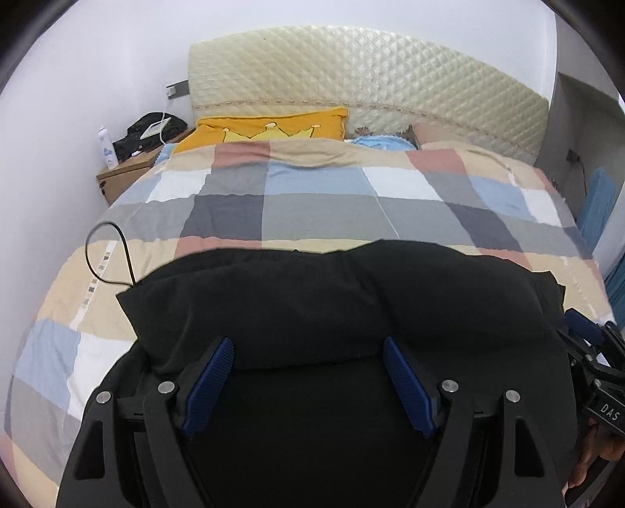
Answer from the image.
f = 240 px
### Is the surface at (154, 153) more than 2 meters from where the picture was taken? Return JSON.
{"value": false}

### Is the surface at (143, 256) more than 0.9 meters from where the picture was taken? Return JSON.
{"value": false}

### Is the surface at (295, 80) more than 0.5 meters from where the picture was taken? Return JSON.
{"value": true}

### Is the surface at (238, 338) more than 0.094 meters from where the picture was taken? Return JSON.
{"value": true}

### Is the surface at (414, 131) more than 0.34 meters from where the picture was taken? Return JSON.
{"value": true}

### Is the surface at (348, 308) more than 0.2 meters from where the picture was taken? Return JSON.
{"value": false}

